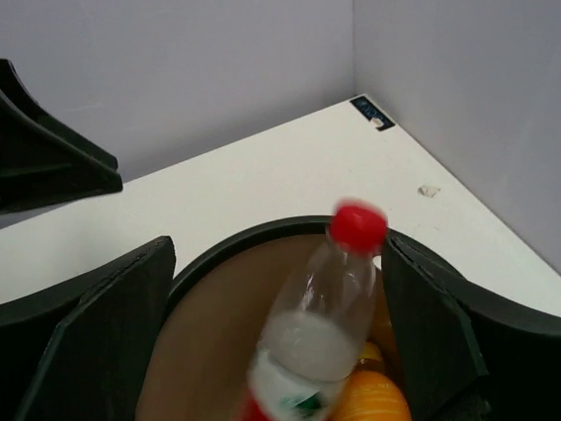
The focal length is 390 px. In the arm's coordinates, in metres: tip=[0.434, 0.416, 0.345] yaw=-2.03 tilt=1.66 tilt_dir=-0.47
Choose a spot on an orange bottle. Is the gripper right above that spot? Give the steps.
Orange bottle: at (373, 407)
Where the gripper would land: (300, 363)
Offset right in the picture ≈ 0.046 m
Offset up in the picture ≈ -0.004 m
Picture right, in the arm's axes = (cos(yaw), sin(yaw)) = (cos(-2.03), sin(-2.03)) = (-0.443, -0.896)
Picture up, in the arm's axes = (-sin(yaw), cos(yaw)) = (0.896, -0.443)
Move = offset right · picture right + offset up · picture up = 0.046 · (-0.443, -0.896) + (-0.004) · (0.896, -0.443) = (-0.024, -0.039) m
New position = tip + move = (0.434, 0.416) + (-0.024, -0.039) = (0.410, 0.377) m
Distance to move = √((-0.024)² + (-0.039)²) = 0.046 m
Lined up (within 0.02 m)? 0.046 ≥ 0.02, so no
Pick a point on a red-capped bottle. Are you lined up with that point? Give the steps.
Red-capped bottle: at (316, 328)
Where the gripper would land: (300, 363)
Offset right in the picture ≈ 0.010 m
Offset up in the picture ≈ 0.016 m
Picture right, in the arm's axes = (cos(yaw), sin(yaw)) = (cos(-2.03), sin(-2.03)) = (-0.443, -0.896)
Picture up, in the arm's axes = (-sin(yaw), cos(yaw)) = (0.896, -0.443)
Move = offset right · picture right + offset up · picture up = 0.010 · (-0.443, -0.896) + 0.016 · (0.896, -0.443) = (0.010, -0.016) m
New position = tip + move = (0.434, 0.416) + (0.010, -0.016) = (0.444, 0.400) m
Distance to move = √(0.010² + (-0.016)²) = 0.019 m
Lined up (within 0.02 m)? 0.019 < 0.02, so yes
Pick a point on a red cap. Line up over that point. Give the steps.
Red cap: at (358, 227)
Where the gripper would land: (300, 363)
Offset right in the picture ≈ 0.036 m
Offset up in the picture ≈ 0.045 m
Picture right, in the arm's axes = (cos(yaw), sin(yaw)) = (cos(-2.03), sin(-2.03)) = (-0.443, -0.896)
Picture up, in the arm's axes = (-sin(yaw), cos(yaw)) = (0.896, -0.443)
Move = offset right · picture right + offset up · picture up = 0.036 · (-0.443, -0.896) + 0.045 · (0.896, -0.443) = (0.024, -0.052) m
New position = tip + move = (0.434, 0.416) + (0.024, -0.052) = (0.458, 0.364) m
Distance to move = √(0.024² + (-0.052)²) = 0.057 m
Lined up already (within 0.02 m)? 0.057 ≥ 0.02, so no
